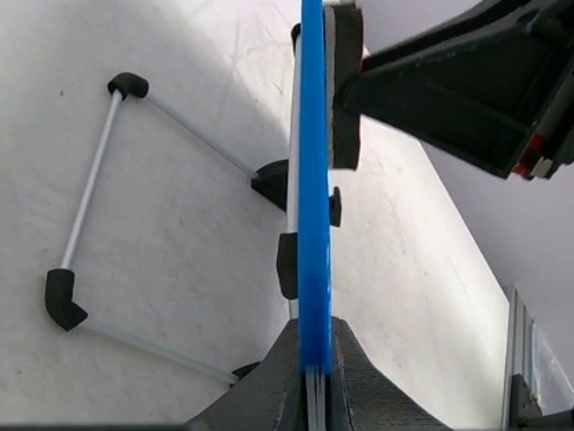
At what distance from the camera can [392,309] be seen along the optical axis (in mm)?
466

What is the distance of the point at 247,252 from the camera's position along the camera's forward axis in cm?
35.1

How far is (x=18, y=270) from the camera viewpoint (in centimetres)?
22.6

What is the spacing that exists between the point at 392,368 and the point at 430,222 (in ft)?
0.89

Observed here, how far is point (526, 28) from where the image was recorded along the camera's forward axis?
0.22 meters

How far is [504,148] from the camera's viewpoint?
0.791 ft

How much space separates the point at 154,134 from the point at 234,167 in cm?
6.7

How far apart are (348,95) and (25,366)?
0.17 metres

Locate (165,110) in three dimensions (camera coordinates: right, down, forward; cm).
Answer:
(-7.4, -6.4, 34.6)

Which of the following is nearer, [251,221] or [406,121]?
[406,121]

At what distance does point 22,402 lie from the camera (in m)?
0.20

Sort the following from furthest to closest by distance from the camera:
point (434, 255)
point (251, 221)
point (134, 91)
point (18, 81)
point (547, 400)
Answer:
point (547, 400)
point (434, 255)
point (251, 221)
point (134, 91)
point (18, 81)

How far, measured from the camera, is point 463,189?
2.598 feet

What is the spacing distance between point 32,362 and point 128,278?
0.212ft

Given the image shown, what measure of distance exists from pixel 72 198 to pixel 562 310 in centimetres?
77.0

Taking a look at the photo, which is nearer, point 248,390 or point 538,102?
point 248,390

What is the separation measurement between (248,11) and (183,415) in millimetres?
370

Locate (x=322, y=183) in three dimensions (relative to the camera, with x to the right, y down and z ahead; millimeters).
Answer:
(8, -7, 122)

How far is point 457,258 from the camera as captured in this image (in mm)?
678

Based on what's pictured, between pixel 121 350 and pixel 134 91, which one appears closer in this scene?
pixel 121 350

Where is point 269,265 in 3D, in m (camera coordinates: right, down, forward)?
(-0.012, 0.033, 0.362)

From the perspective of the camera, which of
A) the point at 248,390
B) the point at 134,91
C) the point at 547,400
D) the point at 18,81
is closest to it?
the point at 248,390

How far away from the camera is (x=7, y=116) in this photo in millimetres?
257
